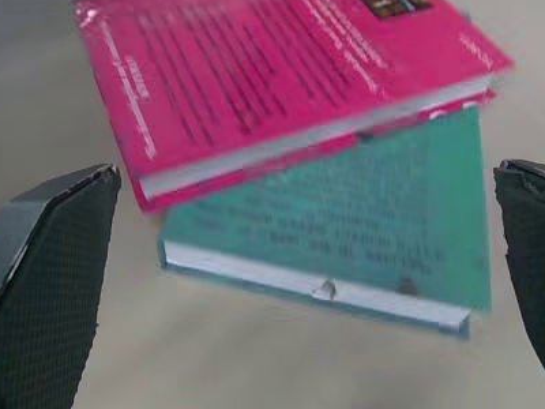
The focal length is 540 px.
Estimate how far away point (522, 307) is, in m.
0.091
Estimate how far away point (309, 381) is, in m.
0.249
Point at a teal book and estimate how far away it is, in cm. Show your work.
Pixel: (371, 228)
Opposite edges: (159, 245), (487, 220)
Size in pixels = sqrt((487 - 159)^2 + (245 - 220)^2) = 329 px
True size ≈ 17.4 cm
Distance = focal length * true size / size in pixels = 540 * 17.4 / 329 = 28.6 cm
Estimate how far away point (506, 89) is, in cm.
39.5
